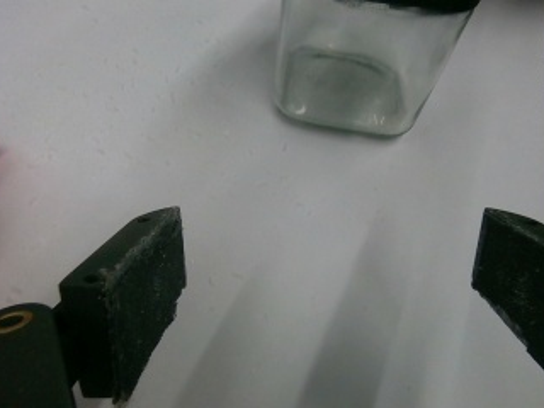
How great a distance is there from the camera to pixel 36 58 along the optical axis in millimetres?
193

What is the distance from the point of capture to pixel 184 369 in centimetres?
11.8

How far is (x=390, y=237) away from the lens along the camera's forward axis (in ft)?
0.49

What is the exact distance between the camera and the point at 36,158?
0.16m

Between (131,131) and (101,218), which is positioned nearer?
(101,218)

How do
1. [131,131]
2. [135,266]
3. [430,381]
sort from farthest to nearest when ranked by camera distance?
[131,131] > [430,381] > [135,266]

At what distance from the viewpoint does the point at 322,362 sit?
0.12 metres

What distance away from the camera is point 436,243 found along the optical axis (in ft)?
0.49

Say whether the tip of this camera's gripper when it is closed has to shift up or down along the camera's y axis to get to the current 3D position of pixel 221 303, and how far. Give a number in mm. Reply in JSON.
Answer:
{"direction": "down", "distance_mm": 28}

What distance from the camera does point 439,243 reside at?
15.0 centimetres

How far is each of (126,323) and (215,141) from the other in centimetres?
11.5

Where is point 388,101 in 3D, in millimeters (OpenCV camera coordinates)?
(53, -47, 163)

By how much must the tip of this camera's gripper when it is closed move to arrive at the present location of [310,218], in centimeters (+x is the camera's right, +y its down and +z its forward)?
(-0.2, -0.1, 4.1)

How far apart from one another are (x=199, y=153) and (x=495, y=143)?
152 mm

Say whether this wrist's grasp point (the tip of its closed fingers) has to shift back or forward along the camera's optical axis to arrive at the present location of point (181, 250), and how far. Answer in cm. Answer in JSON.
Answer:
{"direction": "back", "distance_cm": 2.0}

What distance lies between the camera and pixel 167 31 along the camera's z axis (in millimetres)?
216

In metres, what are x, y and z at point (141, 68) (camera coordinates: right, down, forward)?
(-0.067, -0.070, 0.196)

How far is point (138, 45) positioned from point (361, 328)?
185 millimetres

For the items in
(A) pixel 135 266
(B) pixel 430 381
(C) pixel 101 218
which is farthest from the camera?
(C) pixel 101 218

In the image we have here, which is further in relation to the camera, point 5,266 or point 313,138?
point 313,138

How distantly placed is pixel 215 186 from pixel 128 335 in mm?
95

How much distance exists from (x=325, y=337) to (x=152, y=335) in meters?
0.07

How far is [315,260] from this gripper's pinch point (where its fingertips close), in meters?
0.03

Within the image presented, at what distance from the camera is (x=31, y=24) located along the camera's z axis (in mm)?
209

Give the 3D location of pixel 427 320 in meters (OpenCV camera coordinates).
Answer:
(0.057, 0.043, 0.131)

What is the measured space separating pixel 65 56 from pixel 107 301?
7.10 inches
